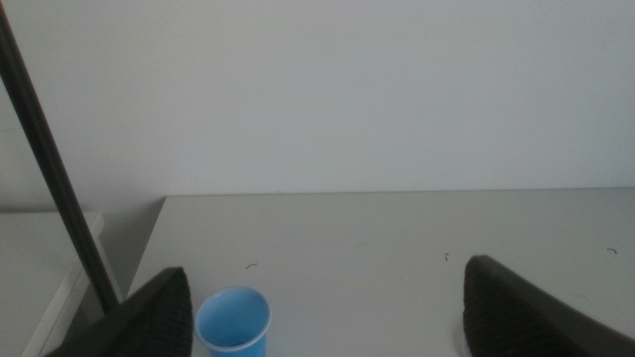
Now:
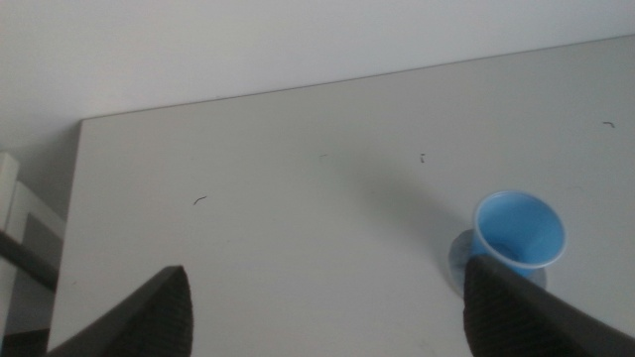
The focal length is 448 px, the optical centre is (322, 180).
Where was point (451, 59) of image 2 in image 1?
[474, 184]
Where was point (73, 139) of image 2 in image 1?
[155, 211]
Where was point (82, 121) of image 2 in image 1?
[166, 198]
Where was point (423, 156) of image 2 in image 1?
[446, 255]
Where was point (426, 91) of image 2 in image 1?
[451, 207]
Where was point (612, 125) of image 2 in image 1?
[615, 251]
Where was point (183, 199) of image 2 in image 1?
[238, 265]
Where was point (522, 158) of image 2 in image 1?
[534, 268]
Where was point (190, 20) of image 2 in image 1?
[272, 127]
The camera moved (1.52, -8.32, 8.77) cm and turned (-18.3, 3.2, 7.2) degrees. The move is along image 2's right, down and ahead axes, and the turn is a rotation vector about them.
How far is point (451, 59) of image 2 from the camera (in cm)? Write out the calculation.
Same point in image 1: (474, 184)
Lens distortion: small
Without the rotation = (474, 184) rotated by (18.3, -3.2, -7.2) degrees = (444, 19)
Parallax in y = 19 - 59 = -40 px
Pixels from centre = 19 - 180 = -161 px
Depth = (focal length * move down - pixels from centre * move ahead) / parallax = (448 * (-8.32) - (-161) * 8.77) / (-40) = (-3727.36 - (-1411.97)) / (-40) = -2315.39 / (-40) = 57.9 cm
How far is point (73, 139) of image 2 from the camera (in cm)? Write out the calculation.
Same point in image 1: (155, 211)
Lens distortion: small
Without the rotation = (155, 211) rotated by (18.3, -3.2, -7.2) degrees = (118, 89)
Parallax in y = 89 - 139 = -50 px
Pixels from centre = 89 - 180 = -91 px
Depth = (focal length * move down - pixels from centre * move ahead) / parallax = (448 * (-8.32) - (-91) * 8.77) / (-50) = (-3727.36 - (-798.07)) / (-50) = -2929.29 / (-50) = 58.6 cm
